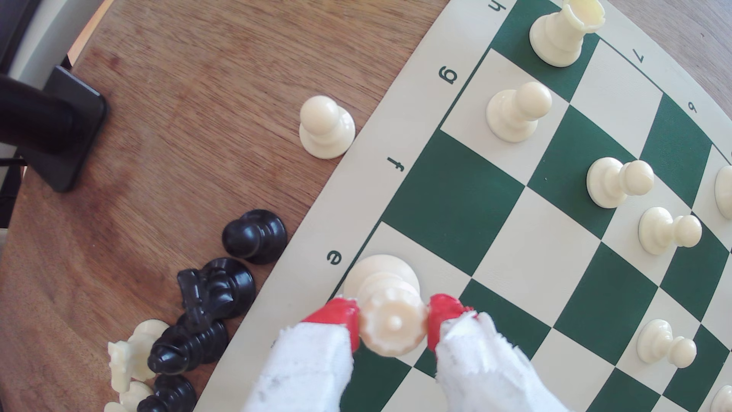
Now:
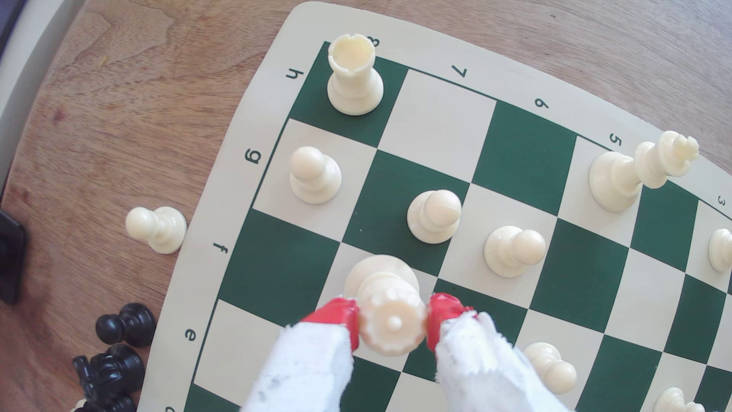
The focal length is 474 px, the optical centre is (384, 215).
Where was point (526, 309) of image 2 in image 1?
[657, 287]
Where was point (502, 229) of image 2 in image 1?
[656, 209]
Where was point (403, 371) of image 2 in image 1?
[553, 326]
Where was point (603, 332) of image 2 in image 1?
[700, 321]
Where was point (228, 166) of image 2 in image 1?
[417, 79]
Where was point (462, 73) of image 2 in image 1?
[640, 59]
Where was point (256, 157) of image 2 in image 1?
[452, 77]
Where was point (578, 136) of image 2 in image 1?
[712, 145]
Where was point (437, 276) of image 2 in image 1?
[601, 239]
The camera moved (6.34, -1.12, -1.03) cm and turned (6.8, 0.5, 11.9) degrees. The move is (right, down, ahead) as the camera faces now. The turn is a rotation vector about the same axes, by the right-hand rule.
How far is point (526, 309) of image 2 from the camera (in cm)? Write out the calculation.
In image 1: (657, 287)
Lens distortion: too large to triangulate
Depth ≈ 17.0 cm
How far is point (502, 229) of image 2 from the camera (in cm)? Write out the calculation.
In image 1: (656, 209)
Lens distortion: too large to triangulate
Depth ≈ 17.0 cm
